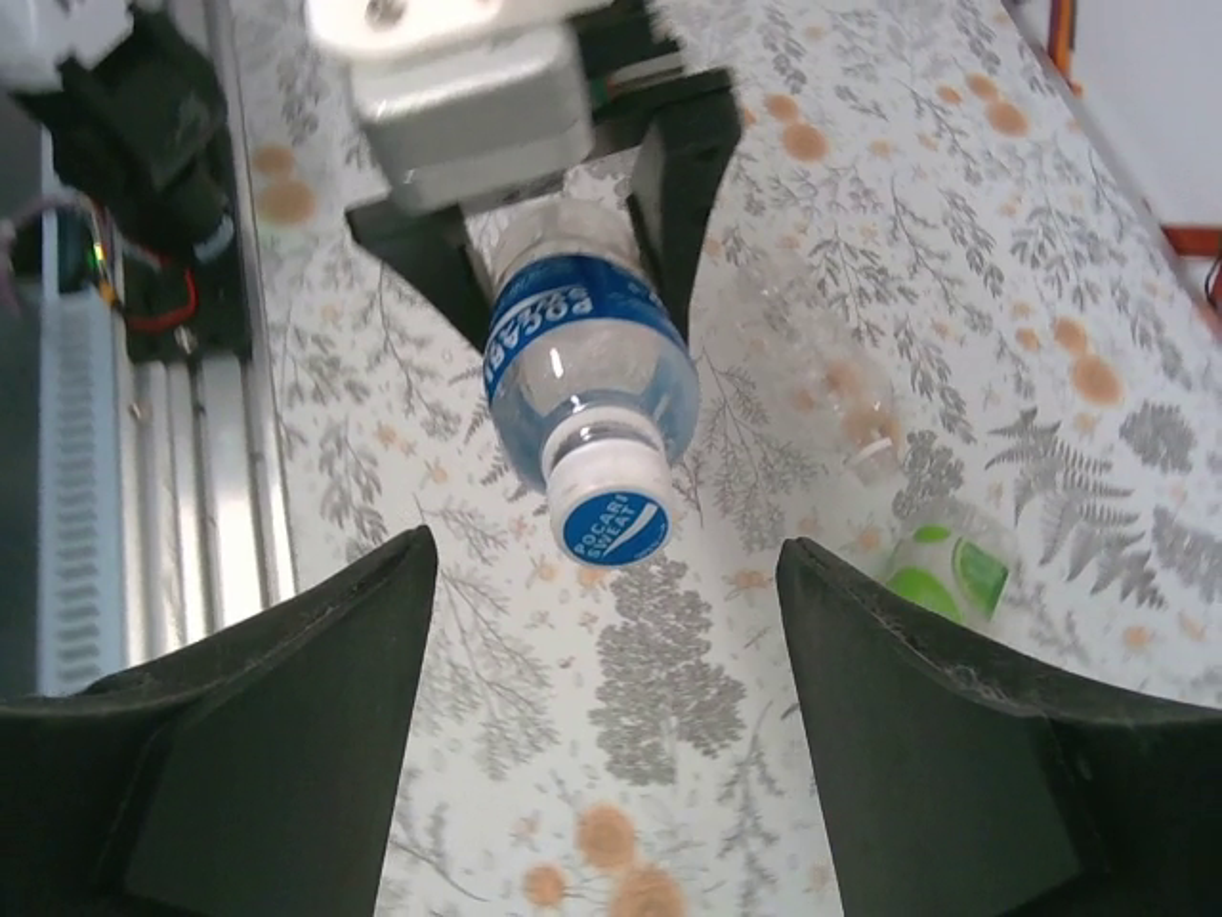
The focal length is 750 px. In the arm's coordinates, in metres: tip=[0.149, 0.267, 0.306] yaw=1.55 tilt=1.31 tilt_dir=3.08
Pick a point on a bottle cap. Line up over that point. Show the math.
Bottle cap: at (608, 488)
Going straight down, the gripper lands at: (538, 714)
Offset right in the image ≈ 0.002 m
Offset up in the image ≈ 0.019 m
Image right, in the arm's axes = (cos(yaw), sin(yaw)) = (cos(1.55), sin(1.55)) = (0.021, 1.000)
Image up, in the arm's axes = (-sin(yaw), cos(yaw)) = (-1.000, 0.021)
Move = offset right * image right + offset up * image up = 0.002 * (0.021, 1.000) + 0.019 * (-1.000, 0.021) = (-0.019, 0.002) m
New position = tip + move = (0.149, 0.267) + (-0.019, 0.002) = (0.130, 0.269) m
Length of the move = sqrt((-0.019)^2 + 0.002^2) = 0.019 m
Lined up before the move (within 0.02 m)? 0.019 < 0.02, so yes
